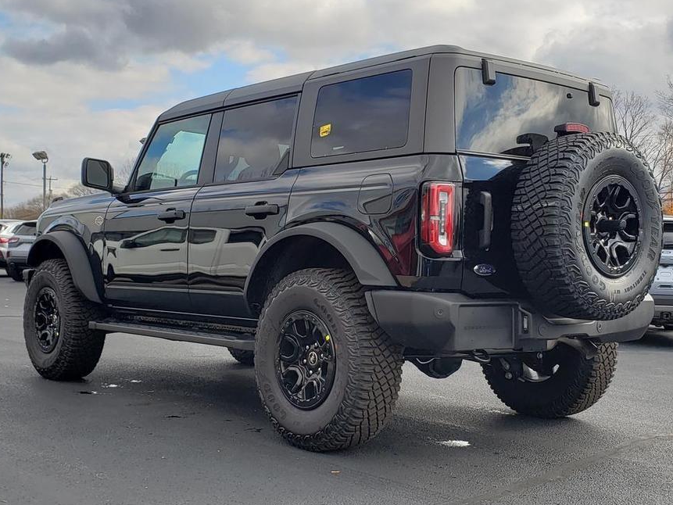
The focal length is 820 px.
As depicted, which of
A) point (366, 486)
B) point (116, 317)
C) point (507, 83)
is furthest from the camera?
point (116, 317)

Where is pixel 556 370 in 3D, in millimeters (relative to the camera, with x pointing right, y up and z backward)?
(1420, -765, -5276)

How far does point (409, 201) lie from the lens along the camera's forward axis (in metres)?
4.01

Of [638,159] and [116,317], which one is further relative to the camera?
[116,317]

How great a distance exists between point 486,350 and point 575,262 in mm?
616

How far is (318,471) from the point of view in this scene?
4.05m

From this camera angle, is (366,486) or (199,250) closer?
(366,486)

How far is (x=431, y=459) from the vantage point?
14.3 ft

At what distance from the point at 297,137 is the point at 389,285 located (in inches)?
50.8

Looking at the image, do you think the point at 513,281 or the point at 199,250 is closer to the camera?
the point at 513,281

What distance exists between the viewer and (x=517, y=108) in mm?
4527

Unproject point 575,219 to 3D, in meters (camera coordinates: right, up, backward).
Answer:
(1.15, 0.16, -3.92)

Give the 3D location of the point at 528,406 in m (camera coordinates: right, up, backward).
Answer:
(1.29, -1.03, -5.47)

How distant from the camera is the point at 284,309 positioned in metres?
4.49

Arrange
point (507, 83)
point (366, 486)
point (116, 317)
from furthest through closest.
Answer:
point (116, 317), point (507, 83), point (366, 486)

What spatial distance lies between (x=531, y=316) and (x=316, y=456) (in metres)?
1.34

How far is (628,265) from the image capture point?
13.8ft

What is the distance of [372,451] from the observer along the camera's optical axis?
4.47 m

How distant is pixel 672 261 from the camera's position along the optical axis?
9.71m

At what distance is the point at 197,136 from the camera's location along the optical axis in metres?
5.79

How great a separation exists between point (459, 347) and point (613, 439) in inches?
61.0

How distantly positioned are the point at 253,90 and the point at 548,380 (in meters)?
2.72

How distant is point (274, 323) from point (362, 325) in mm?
607
